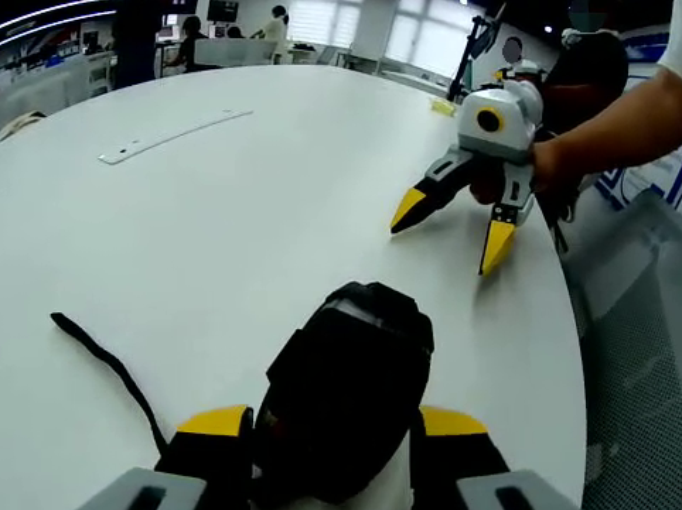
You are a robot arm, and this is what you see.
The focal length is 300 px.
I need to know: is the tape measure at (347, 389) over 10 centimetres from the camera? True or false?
False

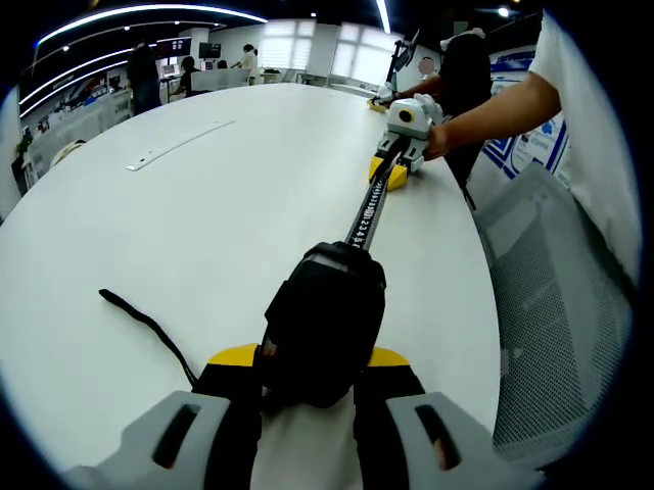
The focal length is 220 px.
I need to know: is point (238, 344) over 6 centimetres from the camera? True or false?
True

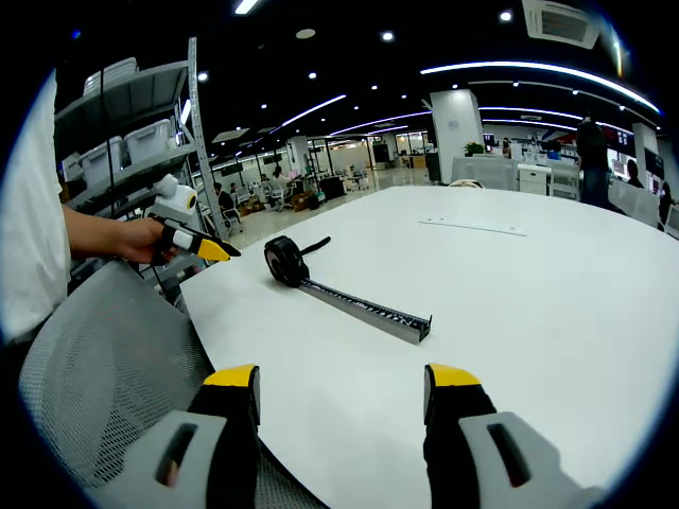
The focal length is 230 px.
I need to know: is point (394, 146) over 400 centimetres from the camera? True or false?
True

